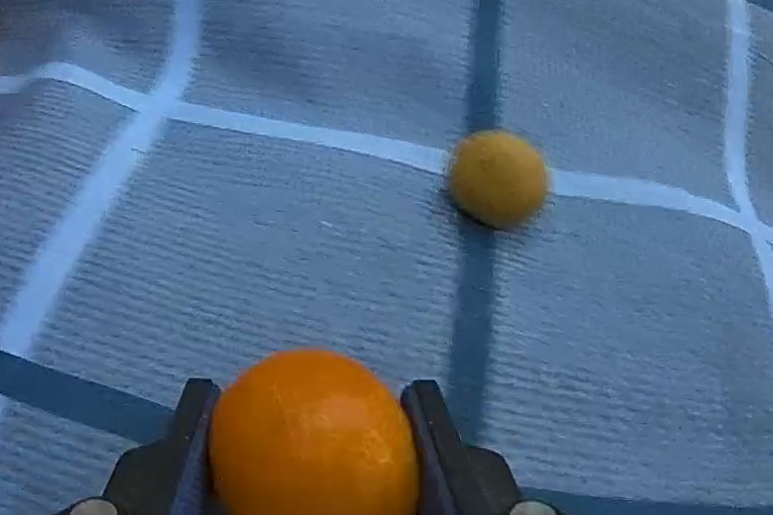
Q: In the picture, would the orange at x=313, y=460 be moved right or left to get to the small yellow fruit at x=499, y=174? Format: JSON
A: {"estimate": "right"}
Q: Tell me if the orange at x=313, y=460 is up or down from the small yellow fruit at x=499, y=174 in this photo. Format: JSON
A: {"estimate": "down"}
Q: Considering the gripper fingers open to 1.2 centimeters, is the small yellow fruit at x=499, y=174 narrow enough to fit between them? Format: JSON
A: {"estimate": false}
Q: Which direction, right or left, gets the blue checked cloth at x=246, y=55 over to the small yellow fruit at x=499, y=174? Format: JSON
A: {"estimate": "right"}
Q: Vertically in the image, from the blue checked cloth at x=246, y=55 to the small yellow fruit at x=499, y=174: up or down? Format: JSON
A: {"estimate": "down"}
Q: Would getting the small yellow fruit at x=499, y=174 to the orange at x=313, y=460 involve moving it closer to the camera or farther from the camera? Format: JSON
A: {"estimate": "closer"}
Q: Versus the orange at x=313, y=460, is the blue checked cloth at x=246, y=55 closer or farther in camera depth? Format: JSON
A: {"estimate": "farther"}
